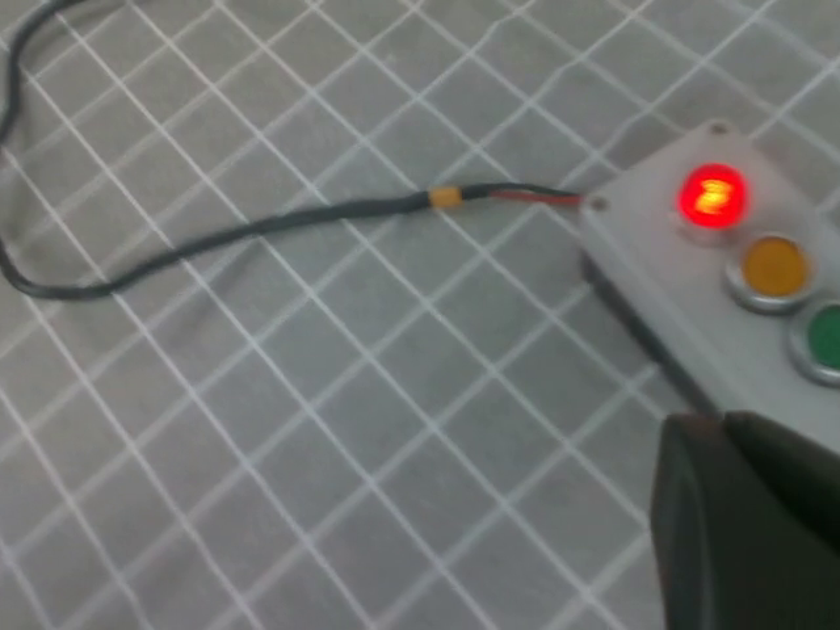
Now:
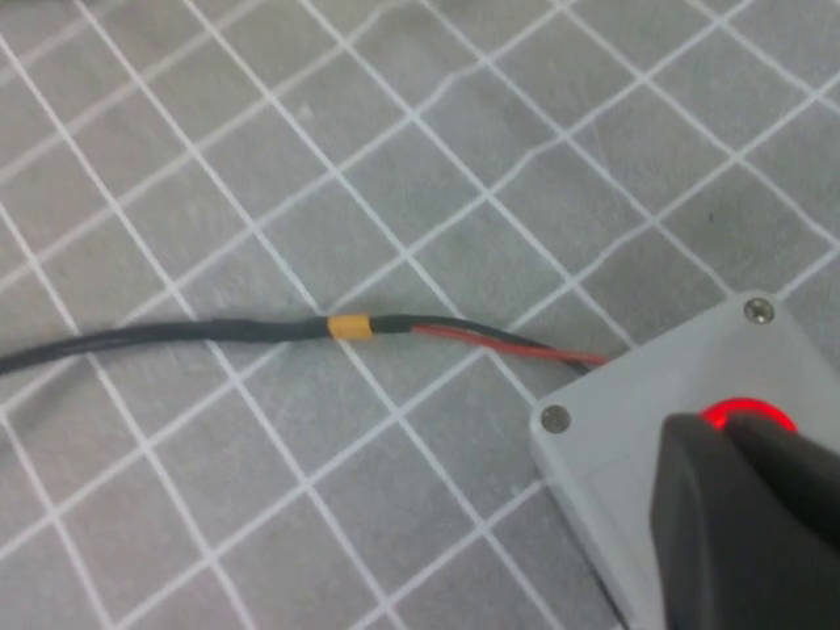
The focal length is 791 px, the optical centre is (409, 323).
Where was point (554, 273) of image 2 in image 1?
[582, 150]
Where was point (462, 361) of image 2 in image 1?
[525, 214]
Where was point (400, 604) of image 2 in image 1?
[503, 369]
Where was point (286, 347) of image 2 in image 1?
[398, 217]
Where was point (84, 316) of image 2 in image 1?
[251, 212]
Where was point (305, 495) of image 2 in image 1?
[427, 311]
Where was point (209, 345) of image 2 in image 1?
[344, 222]
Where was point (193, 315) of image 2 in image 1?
[329, 204]
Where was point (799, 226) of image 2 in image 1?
[749, 103]
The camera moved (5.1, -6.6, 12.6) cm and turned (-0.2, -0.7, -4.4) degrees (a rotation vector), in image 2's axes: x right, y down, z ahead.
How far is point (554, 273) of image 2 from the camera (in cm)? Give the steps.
Match in image 1: (582, 150)
Lens distortion: small
Without the rotation = (582, 150) rotated by (0.2, 0.7, 4.4) degrees = (605, 161)
Disparity in y = 161 - 273 = -112 px
Pixels from centre = 161 - 323 = -162 px
Depth = (focal length * move down - pixels from centre * move ahead) / disparity = (791 * (-6.6) - (-162) * 12.6) / (-112) = (-5220.6 - (-2041.2)) / (-112) = -3179.4 / (-112) = 28.4 cm
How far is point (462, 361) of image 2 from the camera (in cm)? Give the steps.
Match in image 1: (525, 214)
Lens distortion: small
Without the rotation = (525, 214) rotated by (0.2, 0.7, 4.4) degrees = (543, 221)
Disparity in y = 221 - 361 = -140 px
Pixels from centre = 221 - 323 = -102 px
Depth = (focal length * move down - pixels from centre * move ahead) / disparity = (791 * (-6.6) - (-102) * 12.6) / (-140) = (-5220.6 - (-1285.2)) / (-140) = -3935.4 / (-140) = 28.1 cm
